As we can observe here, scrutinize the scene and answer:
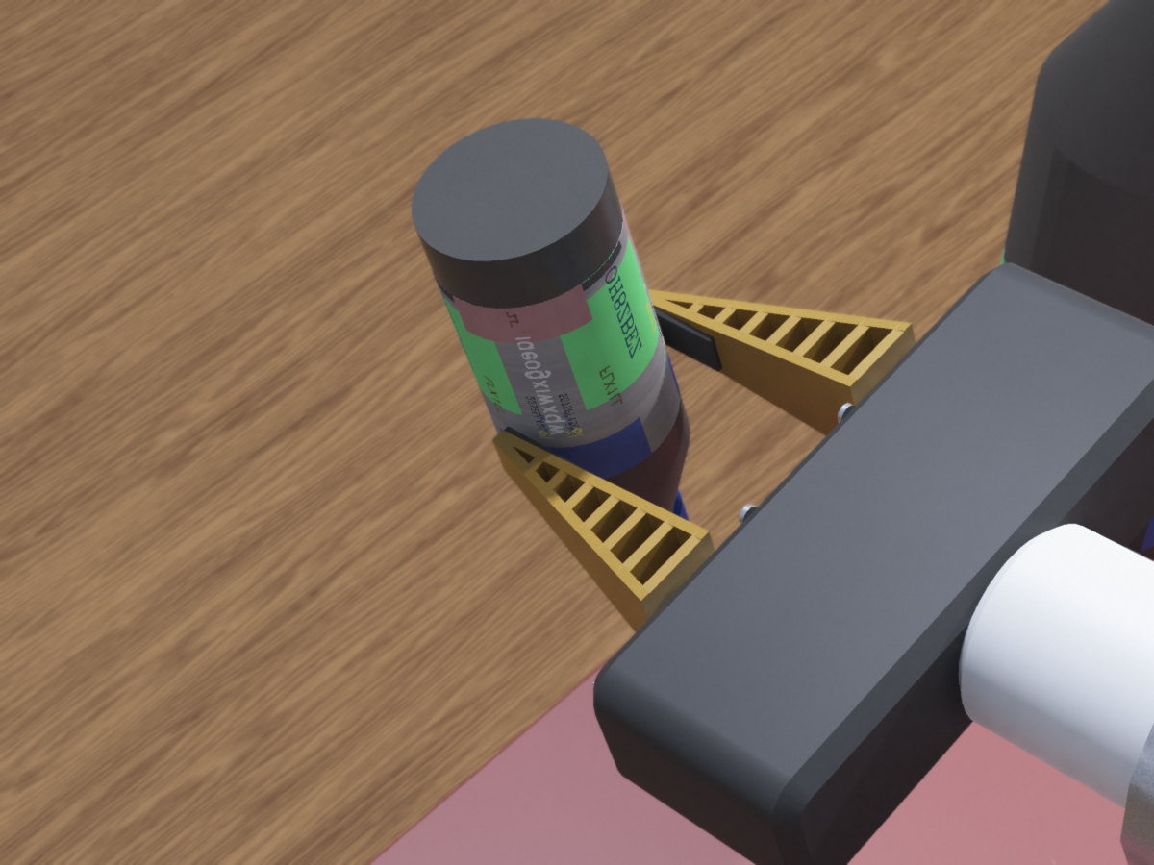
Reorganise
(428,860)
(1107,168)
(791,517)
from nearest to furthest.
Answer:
1. (791,517)
2. (1107,168)
3. (428,860)

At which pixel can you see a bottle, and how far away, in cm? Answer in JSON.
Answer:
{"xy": [555, 302], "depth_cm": 55.3}

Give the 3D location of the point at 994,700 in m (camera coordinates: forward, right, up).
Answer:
(0.506, 0.085, -0.054)

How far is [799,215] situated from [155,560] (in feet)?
2.067

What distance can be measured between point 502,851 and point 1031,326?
0.414 metres

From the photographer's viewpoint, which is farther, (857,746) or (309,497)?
(309,497)

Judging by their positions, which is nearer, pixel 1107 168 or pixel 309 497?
pixel 1107 168

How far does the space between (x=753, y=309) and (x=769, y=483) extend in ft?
4.513

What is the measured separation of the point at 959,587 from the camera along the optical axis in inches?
20.13

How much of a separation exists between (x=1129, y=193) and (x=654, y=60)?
1.501m

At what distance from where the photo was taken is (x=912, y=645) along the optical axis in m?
0.505

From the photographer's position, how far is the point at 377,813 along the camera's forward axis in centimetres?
177.5

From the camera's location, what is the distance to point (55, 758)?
1.803m

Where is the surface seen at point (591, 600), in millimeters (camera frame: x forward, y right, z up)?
(1891, 11, -127)

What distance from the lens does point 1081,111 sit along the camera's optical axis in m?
0.796

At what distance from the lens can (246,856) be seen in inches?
69.02

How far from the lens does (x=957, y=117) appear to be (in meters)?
2.219

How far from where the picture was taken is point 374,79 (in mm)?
2250
